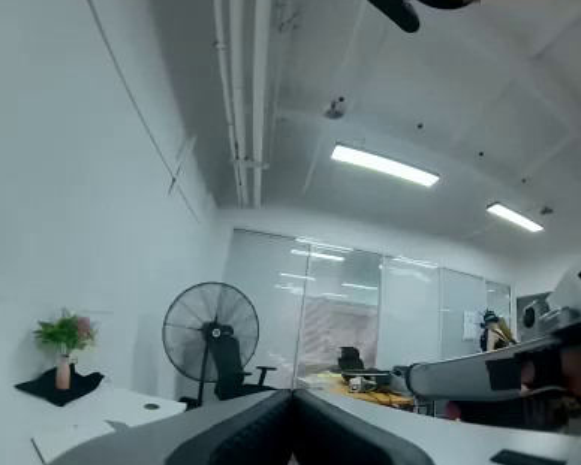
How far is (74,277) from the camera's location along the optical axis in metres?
0.748

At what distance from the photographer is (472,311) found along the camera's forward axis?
301.6 cm

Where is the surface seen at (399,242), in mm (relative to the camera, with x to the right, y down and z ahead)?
(1637, 118, 3266)

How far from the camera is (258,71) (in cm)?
142.3

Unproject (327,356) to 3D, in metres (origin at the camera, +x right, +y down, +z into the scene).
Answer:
(0.469, 1.527, 2.511)

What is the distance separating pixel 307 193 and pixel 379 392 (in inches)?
107.40

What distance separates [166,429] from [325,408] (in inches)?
2.44

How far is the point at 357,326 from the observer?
2723 mm

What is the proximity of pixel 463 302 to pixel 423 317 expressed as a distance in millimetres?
910

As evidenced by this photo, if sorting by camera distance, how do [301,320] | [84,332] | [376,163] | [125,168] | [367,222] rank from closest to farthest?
[84,332], [125,168], [376,163], [301,320], [367,222]

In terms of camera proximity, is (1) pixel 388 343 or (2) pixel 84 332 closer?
(2) pixel 84 332

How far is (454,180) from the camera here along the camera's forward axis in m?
3.063

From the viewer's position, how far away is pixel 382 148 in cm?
293.3

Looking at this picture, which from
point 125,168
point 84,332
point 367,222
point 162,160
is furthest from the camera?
point 367,222

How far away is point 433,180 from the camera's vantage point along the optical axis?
2.268 m

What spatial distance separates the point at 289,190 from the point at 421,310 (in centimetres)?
261.5

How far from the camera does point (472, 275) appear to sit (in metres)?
3.271

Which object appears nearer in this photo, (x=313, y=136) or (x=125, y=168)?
(x=125, y=168)

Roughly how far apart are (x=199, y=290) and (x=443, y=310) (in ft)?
11.213

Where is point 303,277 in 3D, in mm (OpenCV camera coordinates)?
(168, 581, 2908)

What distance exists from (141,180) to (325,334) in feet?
8.263

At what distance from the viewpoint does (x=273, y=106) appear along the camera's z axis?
218.5 centimetres

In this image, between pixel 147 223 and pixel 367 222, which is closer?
pixel 147 223
